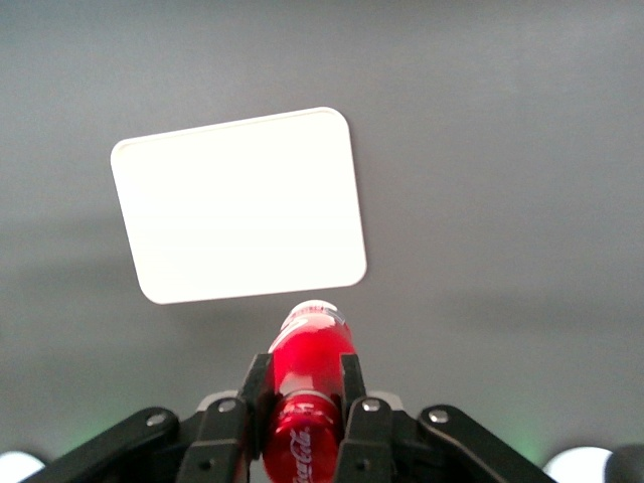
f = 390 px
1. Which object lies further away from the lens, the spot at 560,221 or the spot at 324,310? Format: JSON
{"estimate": "spot at 560,221"}
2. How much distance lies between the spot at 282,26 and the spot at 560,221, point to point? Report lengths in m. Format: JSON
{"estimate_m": 0.48}
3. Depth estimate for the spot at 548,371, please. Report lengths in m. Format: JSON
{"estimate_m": 0.59}
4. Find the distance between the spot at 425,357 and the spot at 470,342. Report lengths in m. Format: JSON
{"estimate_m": 0.07}
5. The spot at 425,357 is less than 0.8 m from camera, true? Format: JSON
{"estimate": true}
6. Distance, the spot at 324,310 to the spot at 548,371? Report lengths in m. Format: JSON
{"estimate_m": 0.54}
